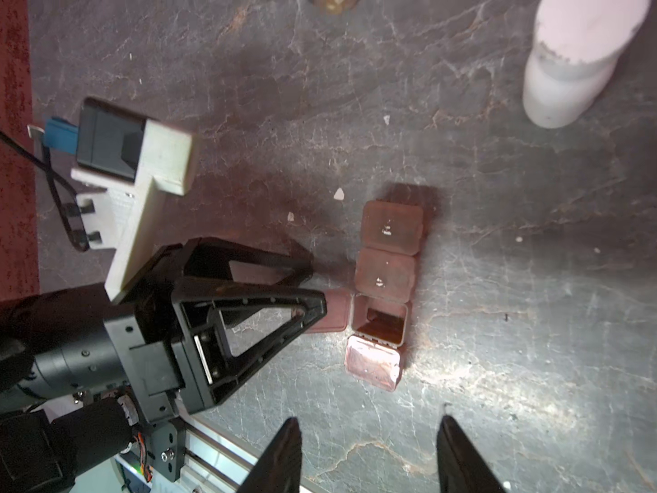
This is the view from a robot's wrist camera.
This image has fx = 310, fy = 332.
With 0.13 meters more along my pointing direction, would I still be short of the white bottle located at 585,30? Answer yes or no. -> No.
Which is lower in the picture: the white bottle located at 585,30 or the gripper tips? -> The gripper tips.
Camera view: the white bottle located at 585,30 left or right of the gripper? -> Right.
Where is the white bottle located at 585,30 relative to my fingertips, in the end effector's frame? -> 0.076 meters to the right; 0.107 meters up; 0.062 meters forward.
